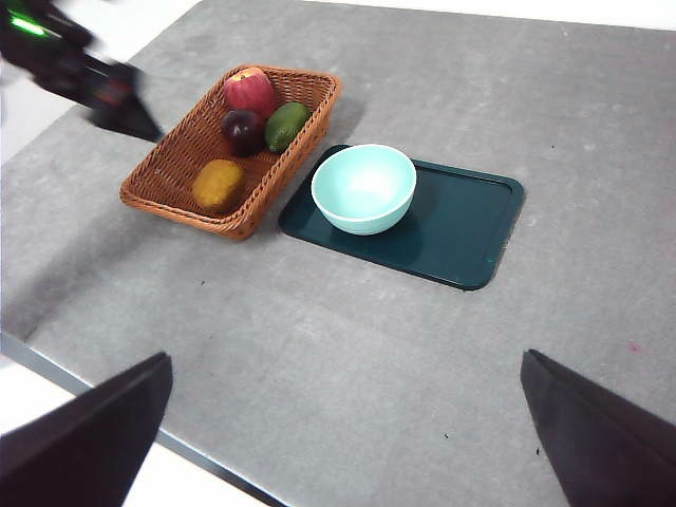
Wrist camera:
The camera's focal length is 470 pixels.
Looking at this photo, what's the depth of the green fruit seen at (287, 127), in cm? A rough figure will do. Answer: 63 cm
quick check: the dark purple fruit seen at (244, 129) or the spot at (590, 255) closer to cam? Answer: the spot at (590, 255)
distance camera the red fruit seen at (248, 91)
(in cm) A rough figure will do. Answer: 66 cm
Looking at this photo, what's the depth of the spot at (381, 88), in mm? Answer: 735 mm
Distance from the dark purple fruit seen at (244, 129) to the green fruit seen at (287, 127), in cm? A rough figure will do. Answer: 6 cm
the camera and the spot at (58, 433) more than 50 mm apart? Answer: yes
